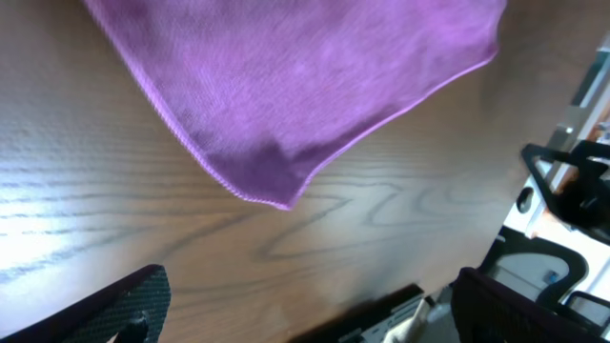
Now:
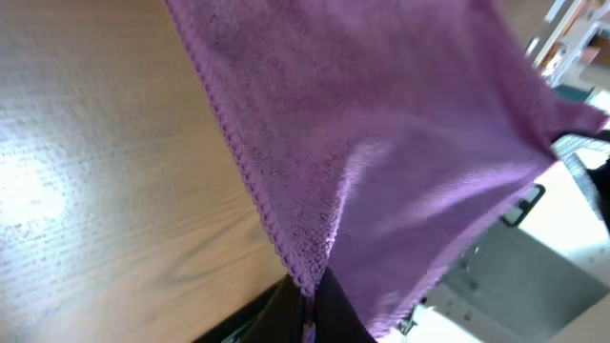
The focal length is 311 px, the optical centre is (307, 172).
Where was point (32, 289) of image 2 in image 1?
out of view
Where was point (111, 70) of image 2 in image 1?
out of view
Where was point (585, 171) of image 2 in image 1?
out of view
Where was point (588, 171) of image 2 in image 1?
out of view
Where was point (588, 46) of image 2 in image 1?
out of view
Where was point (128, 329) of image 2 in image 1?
out of view
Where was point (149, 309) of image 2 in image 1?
out of view
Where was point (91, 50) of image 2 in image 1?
out of view
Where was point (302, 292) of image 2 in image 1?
on the gripper
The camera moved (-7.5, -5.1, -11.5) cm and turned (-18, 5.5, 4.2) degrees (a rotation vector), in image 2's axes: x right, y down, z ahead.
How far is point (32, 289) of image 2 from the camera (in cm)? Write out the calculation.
Same point in image 1: out of view, so can't triangulate
Depth by eye ~ 17.8 cm
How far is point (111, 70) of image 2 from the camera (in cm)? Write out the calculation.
Same point in image 1: out of view, so can't triangulate
Depth by eye ~ 14.2 cm
